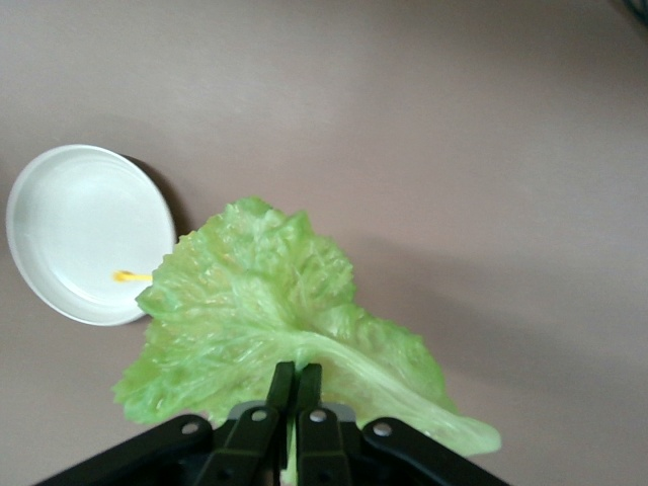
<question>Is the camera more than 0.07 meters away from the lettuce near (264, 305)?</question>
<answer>yes</answer>
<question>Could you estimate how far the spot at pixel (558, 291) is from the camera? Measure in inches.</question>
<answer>around 15.1 inches</answer>
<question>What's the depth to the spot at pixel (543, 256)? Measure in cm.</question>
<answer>around 38.0 centimeters</answer>
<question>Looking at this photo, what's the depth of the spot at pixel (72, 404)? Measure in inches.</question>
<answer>around 19.6 inches</answer>
